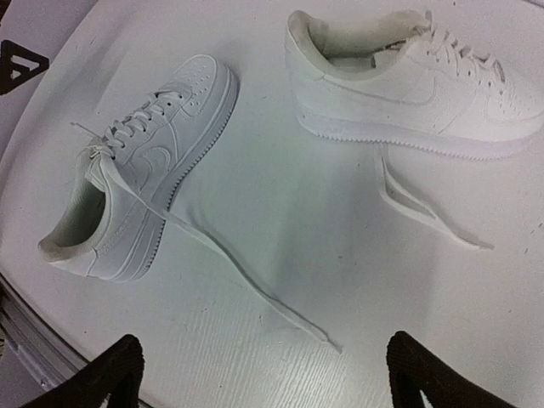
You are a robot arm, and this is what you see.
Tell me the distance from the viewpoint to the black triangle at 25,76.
26.0 cm

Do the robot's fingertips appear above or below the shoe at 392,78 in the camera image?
Below

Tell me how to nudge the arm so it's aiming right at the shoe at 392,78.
Right by 9.2 cm, up by 8.7 cm

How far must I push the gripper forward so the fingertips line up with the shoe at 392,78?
15.1 cm

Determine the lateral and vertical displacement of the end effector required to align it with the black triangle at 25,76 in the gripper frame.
Left by 30.7 cm, up by 11.8 cm

